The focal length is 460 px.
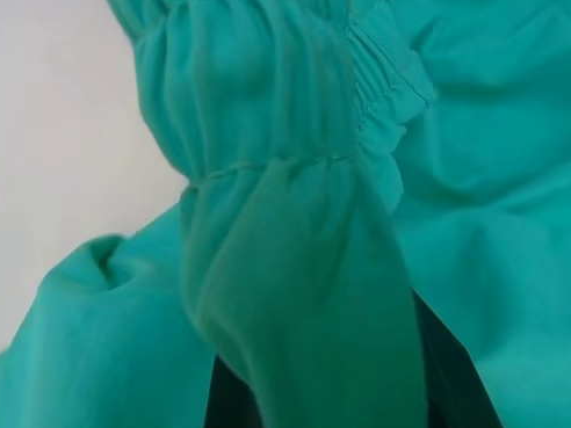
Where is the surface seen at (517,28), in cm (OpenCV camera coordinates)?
(7.6, -6.1, 15.0)

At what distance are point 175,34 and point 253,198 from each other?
0.029 metres

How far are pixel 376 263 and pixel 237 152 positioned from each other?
0.081ft

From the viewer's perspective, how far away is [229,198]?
6.2 cm

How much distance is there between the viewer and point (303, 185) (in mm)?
63

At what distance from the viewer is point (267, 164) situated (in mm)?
64

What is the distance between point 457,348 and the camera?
6.8 cm

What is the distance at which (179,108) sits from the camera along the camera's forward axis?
0.222ft

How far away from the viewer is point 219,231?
2.38 inches

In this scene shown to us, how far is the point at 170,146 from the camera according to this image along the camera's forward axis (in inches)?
2.77

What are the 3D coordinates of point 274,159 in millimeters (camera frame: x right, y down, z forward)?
(-1, -8, 64)

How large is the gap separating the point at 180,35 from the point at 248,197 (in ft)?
0.092

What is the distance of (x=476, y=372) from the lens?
0.066m

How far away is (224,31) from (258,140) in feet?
0.059

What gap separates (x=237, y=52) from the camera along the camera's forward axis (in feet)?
0.221

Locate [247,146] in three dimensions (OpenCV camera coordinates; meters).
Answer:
(-0.005, -0.009, 0.065)

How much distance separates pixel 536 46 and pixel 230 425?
14.9 cm
